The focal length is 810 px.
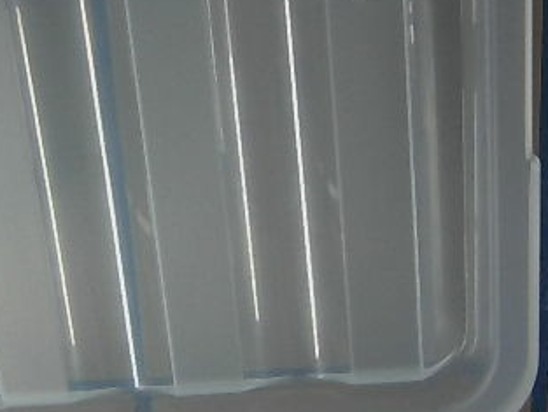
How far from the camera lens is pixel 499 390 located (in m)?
0.280

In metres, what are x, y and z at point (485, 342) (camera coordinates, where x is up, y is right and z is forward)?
(-0.046, 0.071, 0.281)

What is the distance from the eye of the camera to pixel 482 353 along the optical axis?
0.282 metres

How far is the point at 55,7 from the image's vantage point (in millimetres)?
399

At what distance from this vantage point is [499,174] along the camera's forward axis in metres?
0.257

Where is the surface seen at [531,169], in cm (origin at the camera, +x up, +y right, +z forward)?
(1.1, 7.9, 25.2)

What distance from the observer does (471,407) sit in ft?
0.926

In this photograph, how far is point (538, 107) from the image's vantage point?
448 millimetres

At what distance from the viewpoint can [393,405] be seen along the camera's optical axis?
0.957ft

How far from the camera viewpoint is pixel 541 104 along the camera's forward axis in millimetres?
447

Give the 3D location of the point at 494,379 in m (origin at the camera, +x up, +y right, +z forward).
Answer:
(-0.057, 0.073, 0.279)

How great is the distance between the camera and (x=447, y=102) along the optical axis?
387mm

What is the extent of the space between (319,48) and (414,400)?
18.9 centimetres
